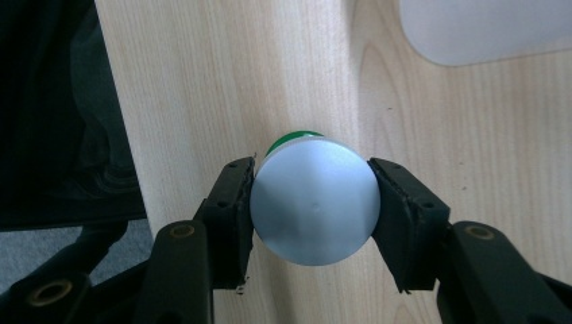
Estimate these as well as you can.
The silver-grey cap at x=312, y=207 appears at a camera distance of 8.6cm.
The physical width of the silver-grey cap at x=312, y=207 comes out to 3.9cm.
